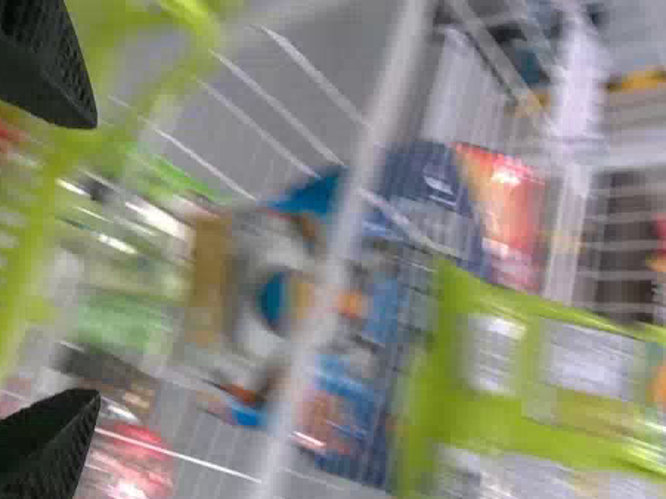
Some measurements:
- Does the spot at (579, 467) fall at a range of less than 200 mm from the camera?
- no
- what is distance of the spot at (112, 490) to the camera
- around 540 mm
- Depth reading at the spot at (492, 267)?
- around 449 mm
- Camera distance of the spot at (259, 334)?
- around 462 mm
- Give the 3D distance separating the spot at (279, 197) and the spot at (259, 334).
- around 136 mm
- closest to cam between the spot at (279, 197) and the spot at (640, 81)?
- the spot at (279, 197)
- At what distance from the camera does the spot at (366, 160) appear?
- around 305 mm
